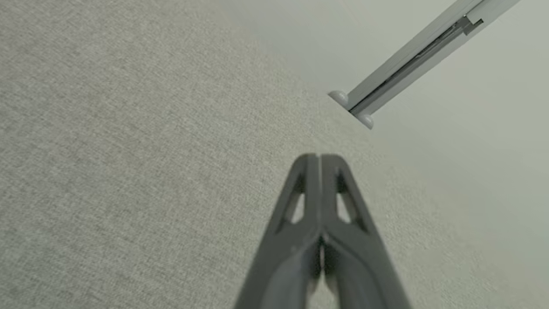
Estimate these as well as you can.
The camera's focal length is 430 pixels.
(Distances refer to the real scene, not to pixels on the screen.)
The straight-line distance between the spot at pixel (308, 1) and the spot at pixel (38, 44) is 550 millimetres.
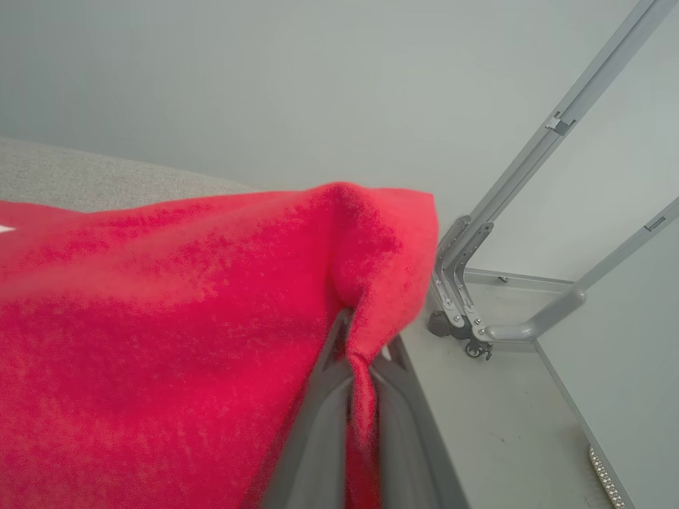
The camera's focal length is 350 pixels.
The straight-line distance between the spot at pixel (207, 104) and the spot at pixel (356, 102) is 233 millimetres.
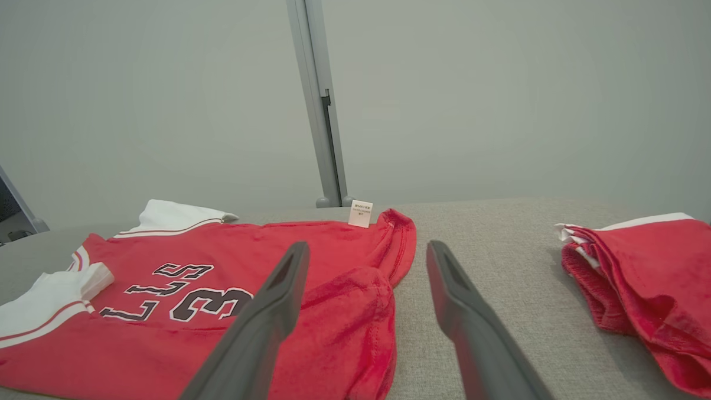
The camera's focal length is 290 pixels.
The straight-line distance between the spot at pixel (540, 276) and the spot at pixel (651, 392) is 114 millimetres.
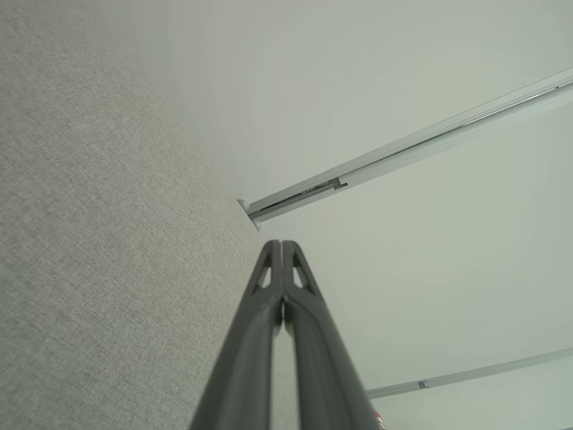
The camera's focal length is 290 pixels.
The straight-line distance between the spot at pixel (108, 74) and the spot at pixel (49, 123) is 111 millimetres.
